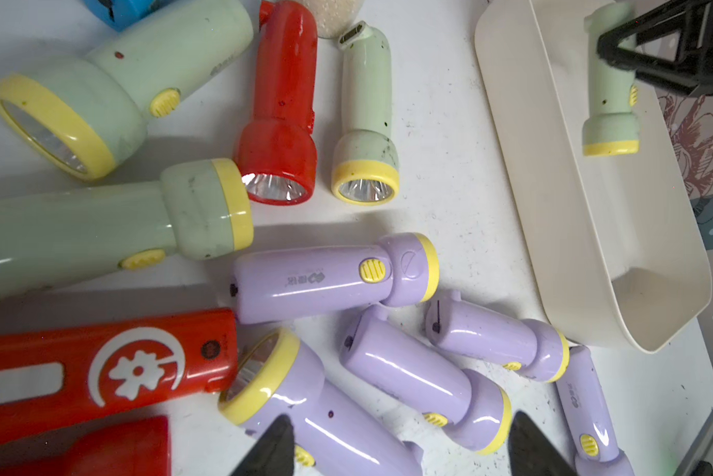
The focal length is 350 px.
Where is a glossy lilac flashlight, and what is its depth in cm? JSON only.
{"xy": [462, 402], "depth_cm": 22.3}
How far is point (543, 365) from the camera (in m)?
0.273
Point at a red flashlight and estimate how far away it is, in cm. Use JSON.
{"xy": [276, 148], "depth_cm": 18.5}
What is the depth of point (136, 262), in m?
0.151
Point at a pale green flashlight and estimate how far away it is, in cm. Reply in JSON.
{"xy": [366, 157], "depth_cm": 21.6}
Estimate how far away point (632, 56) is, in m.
0.282
